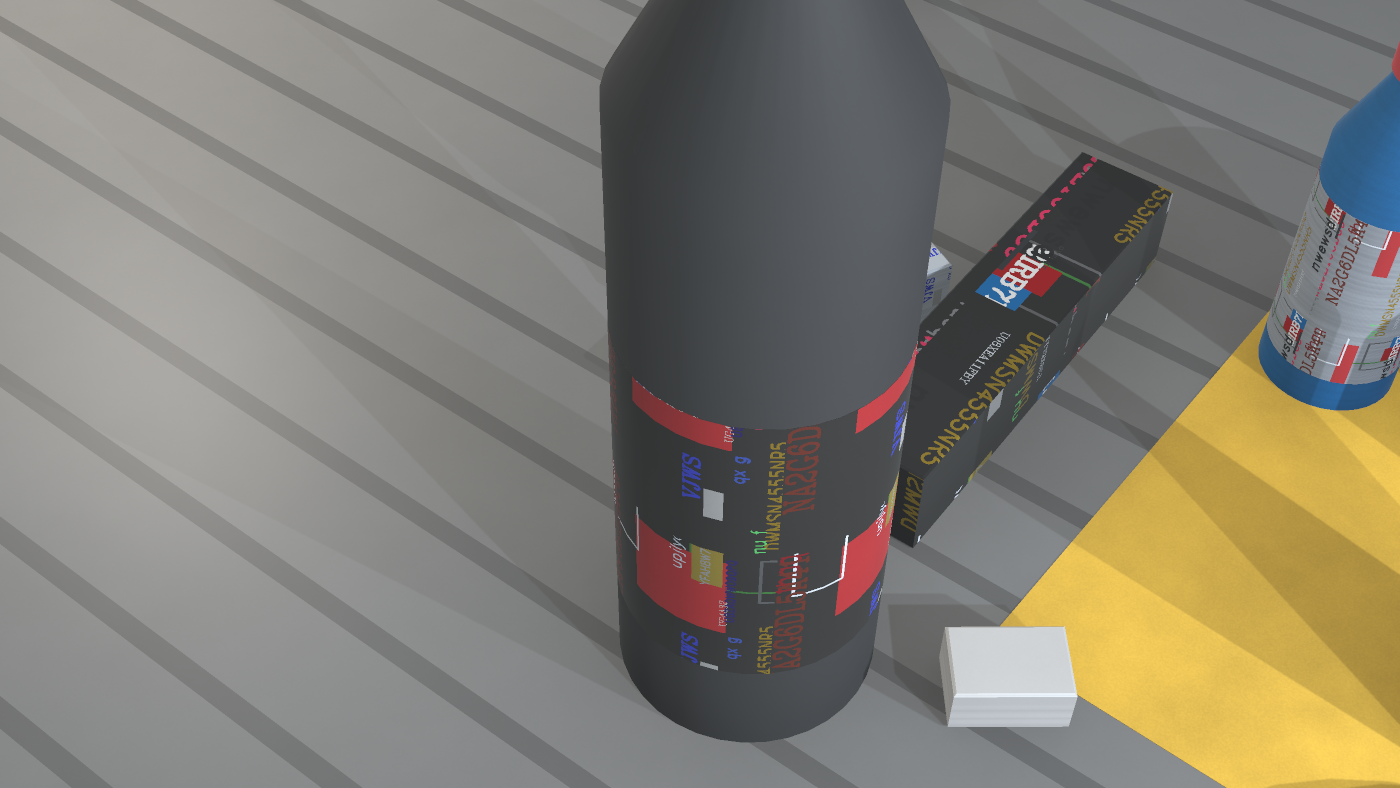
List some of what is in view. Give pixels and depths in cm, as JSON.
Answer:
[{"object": "box", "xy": [1019, 327], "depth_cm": 66.5}]

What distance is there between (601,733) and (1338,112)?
46.4 cm

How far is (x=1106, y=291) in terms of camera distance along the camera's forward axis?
0.704m

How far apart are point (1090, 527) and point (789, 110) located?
293 millimetres

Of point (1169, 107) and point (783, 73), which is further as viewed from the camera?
point (1169, 107)

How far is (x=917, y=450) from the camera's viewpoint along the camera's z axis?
2.046 ft

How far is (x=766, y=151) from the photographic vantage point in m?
0.414

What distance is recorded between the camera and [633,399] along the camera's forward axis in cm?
49.4

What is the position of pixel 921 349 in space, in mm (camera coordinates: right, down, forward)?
(81, -16, 657)

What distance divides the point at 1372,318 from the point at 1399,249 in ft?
0.112

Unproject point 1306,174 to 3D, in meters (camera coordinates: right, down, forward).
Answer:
(0.268, -0.097, 0.789)

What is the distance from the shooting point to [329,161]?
78.7 cm

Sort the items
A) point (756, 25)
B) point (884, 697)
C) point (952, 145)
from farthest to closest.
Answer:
point (952, 145) → point (884, 697) → point (756, 25)

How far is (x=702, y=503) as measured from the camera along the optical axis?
0.503 meters

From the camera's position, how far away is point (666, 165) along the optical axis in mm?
423

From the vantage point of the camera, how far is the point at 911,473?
617 millimetres

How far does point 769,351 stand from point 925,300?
267mm

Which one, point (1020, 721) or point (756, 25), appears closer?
point (756, 25)
